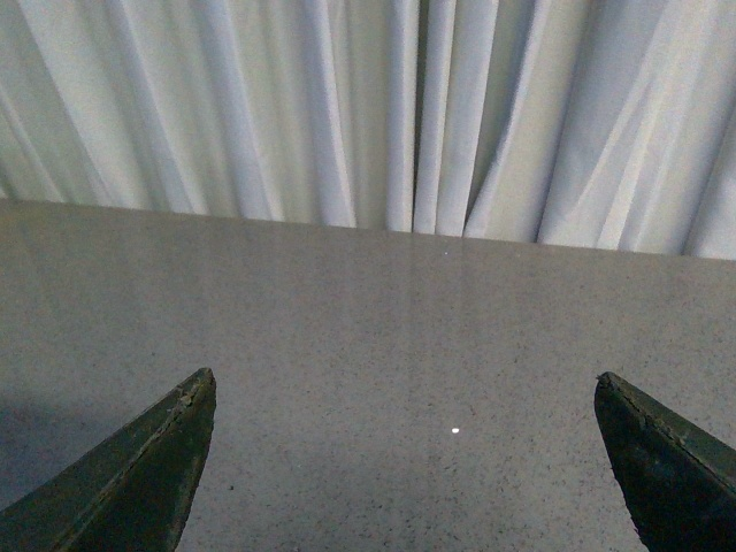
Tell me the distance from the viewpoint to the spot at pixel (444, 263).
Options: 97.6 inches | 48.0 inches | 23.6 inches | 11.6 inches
23.6 inches

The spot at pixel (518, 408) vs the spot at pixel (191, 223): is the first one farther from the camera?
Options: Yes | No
No

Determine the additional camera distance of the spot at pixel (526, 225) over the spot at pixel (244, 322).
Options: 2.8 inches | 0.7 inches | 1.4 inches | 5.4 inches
5.4 inches

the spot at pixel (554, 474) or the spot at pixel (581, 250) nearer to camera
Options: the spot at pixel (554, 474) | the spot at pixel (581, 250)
the spot at pixel (554, 474)

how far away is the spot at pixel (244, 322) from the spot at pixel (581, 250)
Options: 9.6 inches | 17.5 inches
17.5 inches

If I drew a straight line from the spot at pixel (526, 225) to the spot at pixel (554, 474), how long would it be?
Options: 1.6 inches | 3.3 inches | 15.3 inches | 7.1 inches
15.3 inches

